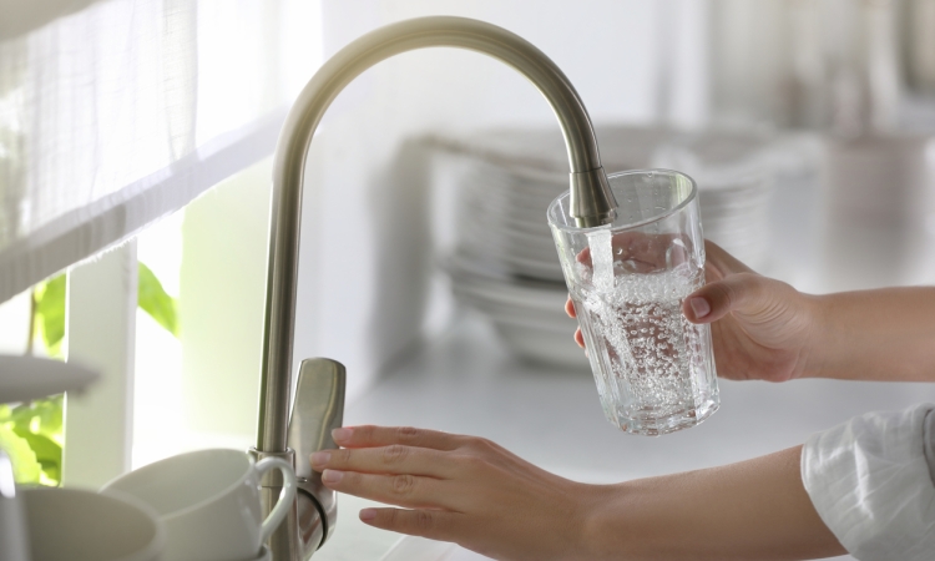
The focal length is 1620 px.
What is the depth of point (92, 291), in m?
0.979
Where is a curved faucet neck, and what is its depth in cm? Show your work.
Location: (302, 136)
Endpoints: (257, 439), (526, 43)
Size in the image = √((526 − 257)² + (439 − 43)²) = 479 px
Actual size ≈ 24.0 cm
Depth = focal length × actual size / size in the image = 1620 × 24.0 / 479 = 81.2 cm
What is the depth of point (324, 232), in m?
1.264
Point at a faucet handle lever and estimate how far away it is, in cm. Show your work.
Location: (316, 438)
Endpoints: (308, 557), (321, 358)
Size in the image = √((321 − 308)² + (557 − 358)²) = 199 px
Actual size ≈ 11.2 cm
Depth = focal length × actual size / size in the image = 1620 × 11.2 / 199 = 91.2 cm
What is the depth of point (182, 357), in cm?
118.9
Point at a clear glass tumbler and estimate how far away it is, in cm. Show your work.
Location: (641, 302)
Endpoints: (623, 172), (658, 434)
Size in the image = √((658 − 623)² + (434 − 172)²) = 264 px
Actual size ≈ 14.2 cm
Depth = focal length × actual size / size in the image = 1620 × 14.2 / 264 = 87.1 cm
